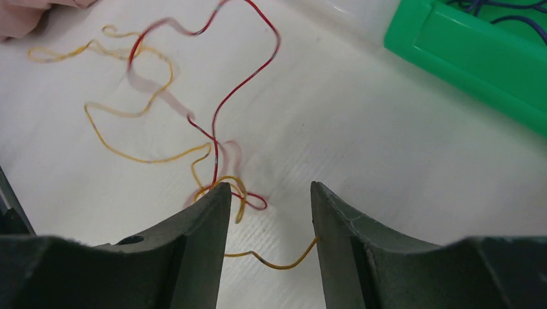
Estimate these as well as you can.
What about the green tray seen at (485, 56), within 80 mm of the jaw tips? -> nope
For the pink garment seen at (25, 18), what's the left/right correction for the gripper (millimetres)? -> left 250 mm
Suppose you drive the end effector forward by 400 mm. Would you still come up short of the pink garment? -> nope
